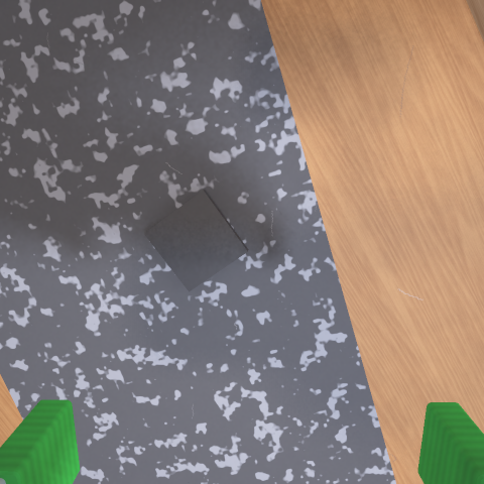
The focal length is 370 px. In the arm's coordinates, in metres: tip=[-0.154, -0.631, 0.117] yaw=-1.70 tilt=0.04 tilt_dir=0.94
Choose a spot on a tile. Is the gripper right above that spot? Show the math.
Tile: at (197, 241)
Where the gripper would land: (258, 282)
Error right in the image: about -0.040 m
Error up in the image: about 0.029 m
Image right, in the arm's axes = (cos(yaw), sin(yaw)) = (cos(-1.70), sin(-1.70)) = (-0.129, -0.992)
Image up, in the arm's axes = (-sin(yaw), cos(yaw)) = (0.992, -0.129)
Move = error right * image right + error up * image up = -0.040 * (-0.129, -0.992) + 0.029 * (0.992, -0.129) = (0.034, 0.036) m
Target = tip + move = (-0.154, -0.631) + (0.034, 0.036) = (-0.120, -0.595) m
Distance to move = sqrt(0.034^2 + 0.036^2) = 0.050 m
Lined up (within 0.02 m)? 0.050 >= 0.02, so no
